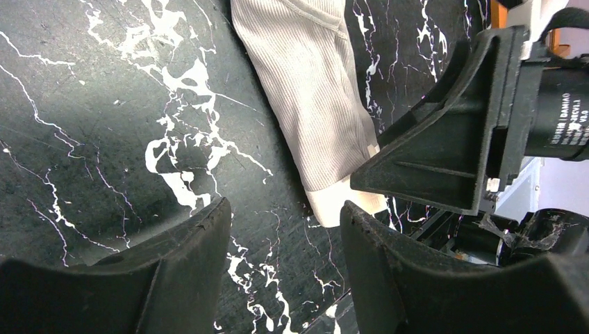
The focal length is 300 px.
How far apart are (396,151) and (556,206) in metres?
0.59

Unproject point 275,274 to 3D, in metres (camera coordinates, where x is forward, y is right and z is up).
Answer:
(0.251, -0.011, -0.088)

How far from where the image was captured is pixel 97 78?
15.9 centimetres

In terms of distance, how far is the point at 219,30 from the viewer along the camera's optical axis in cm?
19.0

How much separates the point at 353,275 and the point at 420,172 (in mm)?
104

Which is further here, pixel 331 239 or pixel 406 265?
pixel 331 239

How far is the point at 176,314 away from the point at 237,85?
0.16m

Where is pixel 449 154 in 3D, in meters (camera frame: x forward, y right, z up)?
(0.182, 0.098, 0.009)

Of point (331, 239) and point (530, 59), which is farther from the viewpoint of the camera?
point (331, 239)

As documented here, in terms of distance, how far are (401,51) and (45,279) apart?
0.32 metres

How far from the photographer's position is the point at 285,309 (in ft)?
0.87

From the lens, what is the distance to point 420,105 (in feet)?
0.83

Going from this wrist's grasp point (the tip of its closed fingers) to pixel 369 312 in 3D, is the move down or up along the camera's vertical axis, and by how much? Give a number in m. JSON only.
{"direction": "down", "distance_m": 0.028}

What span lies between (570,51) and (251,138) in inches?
20.58

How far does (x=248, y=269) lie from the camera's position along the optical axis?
0.772 ft

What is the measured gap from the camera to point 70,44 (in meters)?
0.15

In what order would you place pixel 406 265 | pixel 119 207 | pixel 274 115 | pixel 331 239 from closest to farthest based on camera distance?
1. pixel 406 265
2. pixel 119 207
3. pixel 274 115
4. pixel 331 239

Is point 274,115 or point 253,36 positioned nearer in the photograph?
point 253,36

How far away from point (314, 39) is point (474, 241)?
32.5 cm

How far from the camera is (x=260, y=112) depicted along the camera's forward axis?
0.22 metres

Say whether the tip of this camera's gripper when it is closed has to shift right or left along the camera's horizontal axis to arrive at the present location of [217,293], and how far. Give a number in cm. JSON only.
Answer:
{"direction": "left", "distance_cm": 2.7}

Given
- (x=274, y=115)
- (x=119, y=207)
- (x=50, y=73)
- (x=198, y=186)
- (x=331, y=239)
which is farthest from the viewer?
(x=331, y=239)

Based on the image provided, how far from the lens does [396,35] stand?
282 mm

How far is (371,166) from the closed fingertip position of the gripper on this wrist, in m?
0.08

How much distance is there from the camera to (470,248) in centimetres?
37.9

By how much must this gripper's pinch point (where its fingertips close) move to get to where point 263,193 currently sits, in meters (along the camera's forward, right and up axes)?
(0.081, -0.017, -0.001)

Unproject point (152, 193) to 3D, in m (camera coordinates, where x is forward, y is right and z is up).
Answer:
(0.185, -0.085, -0.014)
